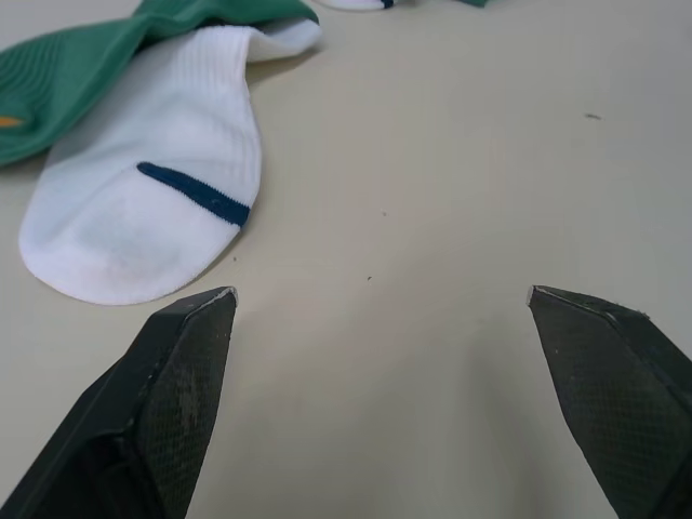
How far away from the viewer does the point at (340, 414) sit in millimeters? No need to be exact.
110
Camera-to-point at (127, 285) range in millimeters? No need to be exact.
132
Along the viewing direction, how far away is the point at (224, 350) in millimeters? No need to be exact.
90
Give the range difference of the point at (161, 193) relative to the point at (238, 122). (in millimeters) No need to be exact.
-41
